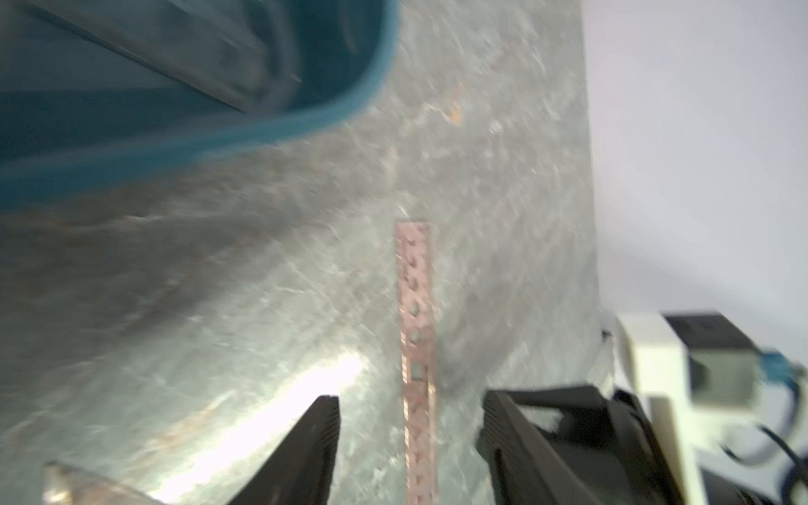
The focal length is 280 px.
Along the tool axis, the thin ruler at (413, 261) sits beyond the tool tip by 0.113 m.
To line the gripper up with the dark teal storage box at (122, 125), it should move 0.104 m to the left and 0.079 m up.
The forward distance from the fingertips along the gripper's axis to the dark teal storage box is 0.050 m.
The side offset from the fingertips to the thin ruler works out to 0.005 m to the right.
